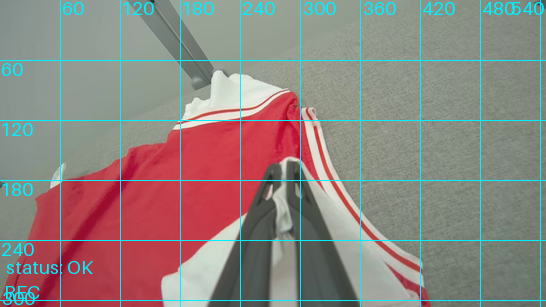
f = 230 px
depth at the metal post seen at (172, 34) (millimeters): 567
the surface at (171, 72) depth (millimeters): 643
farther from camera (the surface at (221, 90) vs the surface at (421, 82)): surface at (221, 90)
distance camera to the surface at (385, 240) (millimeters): 163
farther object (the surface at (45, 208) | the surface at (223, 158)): surface at (45, 208)
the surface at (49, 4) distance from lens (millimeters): 475
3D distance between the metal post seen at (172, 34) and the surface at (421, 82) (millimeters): 572
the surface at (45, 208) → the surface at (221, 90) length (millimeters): 294
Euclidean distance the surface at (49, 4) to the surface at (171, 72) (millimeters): 282
